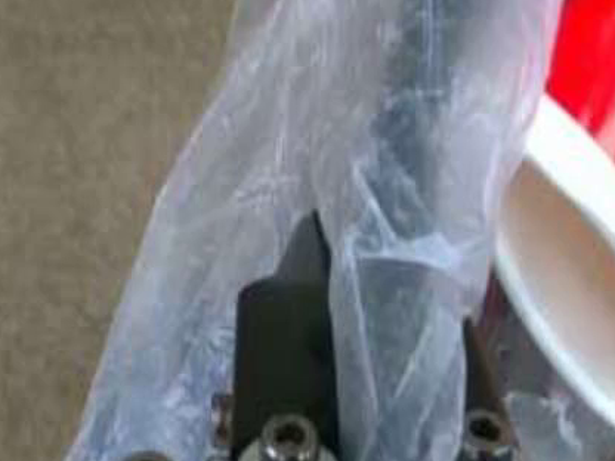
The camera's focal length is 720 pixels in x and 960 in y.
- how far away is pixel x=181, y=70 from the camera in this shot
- Approximately 0.507 m.
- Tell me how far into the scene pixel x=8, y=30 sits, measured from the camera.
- Approximately 0.485 m.
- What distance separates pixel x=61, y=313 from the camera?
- Approximately 0.425 m.
